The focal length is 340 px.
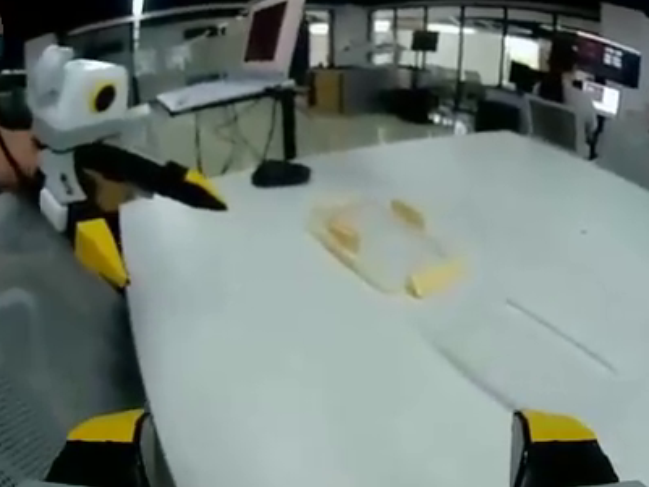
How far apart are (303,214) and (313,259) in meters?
0.12

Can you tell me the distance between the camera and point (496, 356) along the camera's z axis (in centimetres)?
24.8

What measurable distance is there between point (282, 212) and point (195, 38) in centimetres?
578.1

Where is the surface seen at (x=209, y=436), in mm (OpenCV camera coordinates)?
(-78, 128, 194)

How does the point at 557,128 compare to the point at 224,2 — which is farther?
the point at 224,2

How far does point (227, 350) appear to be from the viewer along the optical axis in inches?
10.33

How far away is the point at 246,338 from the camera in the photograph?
0.901 feet

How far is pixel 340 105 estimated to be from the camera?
4.84m

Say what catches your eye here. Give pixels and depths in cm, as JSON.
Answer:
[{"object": "monitor", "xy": [269, 36], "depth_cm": 70.4}]

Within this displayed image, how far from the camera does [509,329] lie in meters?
0.27

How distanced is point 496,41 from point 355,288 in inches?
240.79

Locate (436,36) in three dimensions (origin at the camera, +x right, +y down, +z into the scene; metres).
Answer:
(1.603, -3.030, 4.143)

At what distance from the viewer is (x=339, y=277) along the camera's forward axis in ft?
1.14

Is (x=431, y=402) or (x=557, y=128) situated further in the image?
(x=557, y=128)

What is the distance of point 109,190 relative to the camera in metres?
0.27

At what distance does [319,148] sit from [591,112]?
2.58 m

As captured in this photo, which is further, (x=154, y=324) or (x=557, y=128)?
(x=557, y=128)

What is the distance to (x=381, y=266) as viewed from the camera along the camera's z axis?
0.36m
